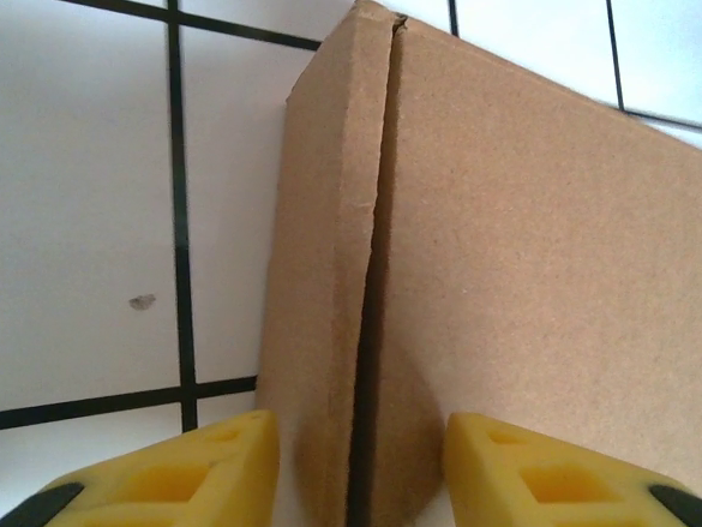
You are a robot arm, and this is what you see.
Q: What depth does the camera see the spot at pixel 67,157 at in cm? Use a full sentence.
A: From the lens, the spot at pixel 67,157 is about 11.3 centimeters away.
Q: From the camera's point of view, is the spot at pixel 84,232 or the spot at pixel 289,499 farther away? Use a full sentence.
A: Measured from the camera, the farther of the spot at pixel 289,499 and the spot at pixel 84,232 is the spot at pixel 84,232.
Q: Tell me if the spot at pixel 570,215 is farther away than the spot at pixel 288,461.
A: yes
Q: distance camera the spot at pixel 583,112
(Unit: cm) Use a full sentence.
A: The distance from the camera to the spot at pixel 583,112 is 12.2 centimeters.
Q: Guess how far the spot at pixel 502,163 is from the lens. (Unit: cm) Use a full sentence.
A: The camera sees the spot at pixel 502,163 at a depth of 10.6 centimeters.
Q: how far the spot at pixel 289,499 from the spot at pixel 288,461
(Unit: cm) Use a full sentence.
A: From the spot at pixel 289,499 to the spot at pixel 288,461 it is 0.7 centimeters.
